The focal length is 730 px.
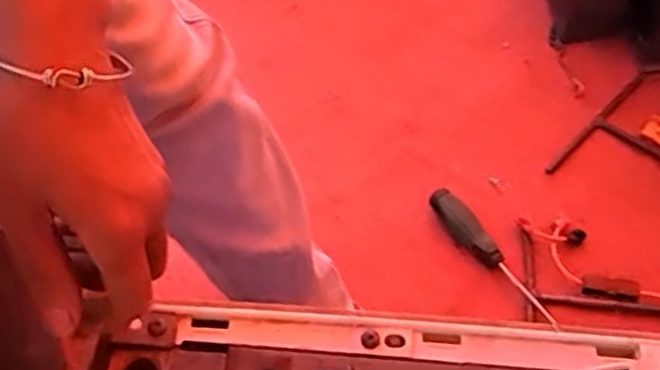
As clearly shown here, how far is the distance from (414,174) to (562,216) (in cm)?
17.6

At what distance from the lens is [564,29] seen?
3.308ft

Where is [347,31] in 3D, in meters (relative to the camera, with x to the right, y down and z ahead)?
(0.026, -0.224, 1.072)

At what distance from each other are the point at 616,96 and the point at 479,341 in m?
0.604

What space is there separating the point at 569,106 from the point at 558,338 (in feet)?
1.887

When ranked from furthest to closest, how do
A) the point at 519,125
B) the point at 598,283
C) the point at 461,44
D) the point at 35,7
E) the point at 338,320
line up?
the point at 461,44
the point at 519,125
the point at 598,283
the point at 338,320
the point at 35,7

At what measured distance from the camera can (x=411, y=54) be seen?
102.7cm

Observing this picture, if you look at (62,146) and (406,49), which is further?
(406,49)

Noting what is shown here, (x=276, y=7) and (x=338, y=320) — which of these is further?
(x=276, y=7)

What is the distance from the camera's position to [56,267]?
0.933ft

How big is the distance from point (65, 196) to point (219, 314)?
170 millimetres

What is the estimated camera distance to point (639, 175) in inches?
33.56

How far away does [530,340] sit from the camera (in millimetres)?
408

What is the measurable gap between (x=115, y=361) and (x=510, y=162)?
1.953 ft

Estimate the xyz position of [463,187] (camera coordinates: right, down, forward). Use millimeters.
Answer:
(158, 2, 866)

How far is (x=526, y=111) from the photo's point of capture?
922 millimetres

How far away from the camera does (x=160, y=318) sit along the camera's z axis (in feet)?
1.346

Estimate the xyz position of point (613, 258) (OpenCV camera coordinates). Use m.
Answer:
(0.311, 0.080, 0.807)

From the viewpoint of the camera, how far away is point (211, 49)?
51.2 cm

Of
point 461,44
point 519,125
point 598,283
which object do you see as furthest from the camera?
point 461,44

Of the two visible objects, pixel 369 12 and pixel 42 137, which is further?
pixel 369 12

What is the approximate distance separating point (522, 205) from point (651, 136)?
183 mm

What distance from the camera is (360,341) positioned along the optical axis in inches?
16.02
